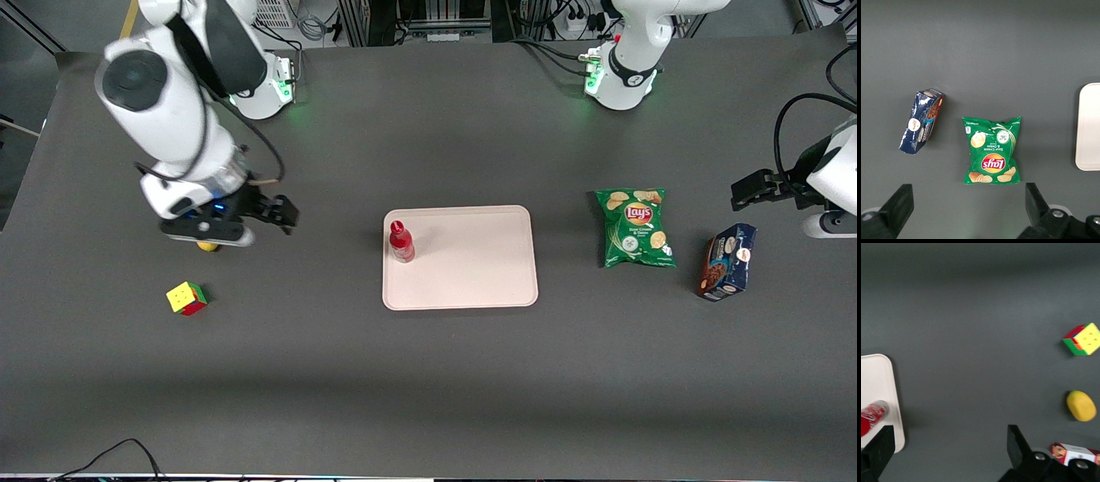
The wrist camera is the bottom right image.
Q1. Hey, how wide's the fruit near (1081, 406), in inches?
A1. 2.3 inches

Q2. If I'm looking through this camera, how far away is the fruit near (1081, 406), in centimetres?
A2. 46.9 centimetres

